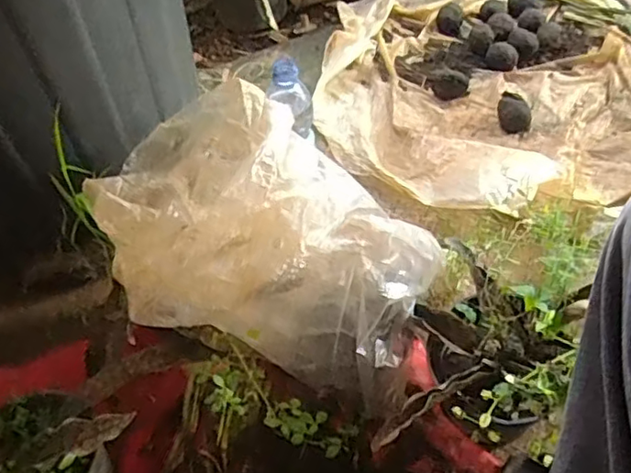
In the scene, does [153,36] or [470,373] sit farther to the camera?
[153,36]

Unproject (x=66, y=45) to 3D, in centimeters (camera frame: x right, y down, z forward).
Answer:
(-23.5, -18.1, 58.9)

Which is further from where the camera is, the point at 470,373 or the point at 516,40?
the point at 516,40

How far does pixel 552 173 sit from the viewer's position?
2.513 ft

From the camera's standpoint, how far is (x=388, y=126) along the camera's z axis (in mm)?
979

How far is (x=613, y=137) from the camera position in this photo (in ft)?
3.08

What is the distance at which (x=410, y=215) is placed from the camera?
0.89 metres

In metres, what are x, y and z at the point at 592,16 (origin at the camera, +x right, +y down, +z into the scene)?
(0.528, -0.419, 1.132)

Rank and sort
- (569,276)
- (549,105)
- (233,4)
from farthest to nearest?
1. (233,4)
2. (549,105)
3. (569,276)

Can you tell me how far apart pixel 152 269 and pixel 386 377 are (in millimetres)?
248

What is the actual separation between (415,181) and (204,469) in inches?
18.49

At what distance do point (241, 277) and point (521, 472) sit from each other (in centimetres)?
35.0

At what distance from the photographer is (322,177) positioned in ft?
1.78

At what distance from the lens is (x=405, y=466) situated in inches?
25.41

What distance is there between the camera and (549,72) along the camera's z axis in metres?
1.05

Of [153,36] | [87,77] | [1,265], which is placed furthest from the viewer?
[1,265]

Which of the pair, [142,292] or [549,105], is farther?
[549,105]

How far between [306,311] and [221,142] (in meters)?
0.20

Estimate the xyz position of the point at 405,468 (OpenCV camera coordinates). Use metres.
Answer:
(0.096, 0.248, 0.643)

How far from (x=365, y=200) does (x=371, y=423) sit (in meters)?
0.27

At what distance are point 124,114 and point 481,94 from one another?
2.005 ft

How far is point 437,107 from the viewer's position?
1.01m

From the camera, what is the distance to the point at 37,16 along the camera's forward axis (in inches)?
21.81
